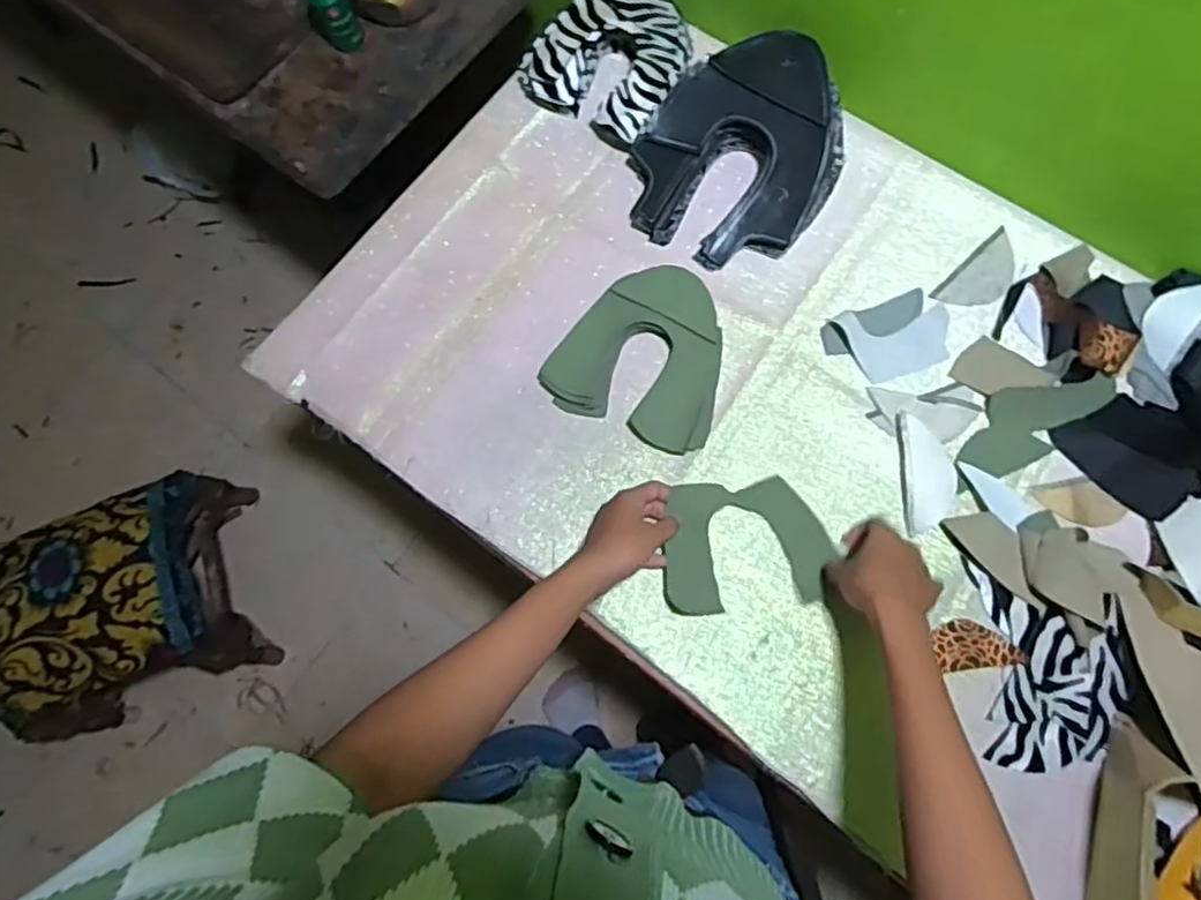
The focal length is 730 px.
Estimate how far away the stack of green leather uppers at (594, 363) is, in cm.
71.7
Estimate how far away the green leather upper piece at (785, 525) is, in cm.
66.3
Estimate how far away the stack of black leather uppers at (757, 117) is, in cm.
74.8
